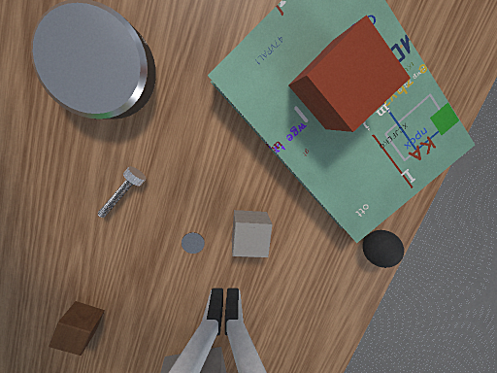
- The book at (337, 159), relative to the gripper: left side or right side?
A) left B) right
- B)
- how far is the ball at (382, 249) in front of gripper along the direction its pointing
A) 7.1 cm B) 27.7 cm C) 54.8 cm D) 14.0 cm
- A)
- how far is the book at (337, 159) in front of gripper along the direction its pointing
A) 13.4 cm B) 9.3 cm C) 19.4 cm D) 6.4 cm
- D)
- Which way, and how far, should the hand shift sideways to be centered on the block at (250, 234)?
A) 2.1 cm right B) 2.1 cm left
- A)
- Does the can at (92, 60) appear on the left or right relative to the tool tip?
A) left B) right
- A)
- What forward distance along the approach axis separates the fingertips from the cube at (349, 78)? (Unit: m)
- 0.012 m.
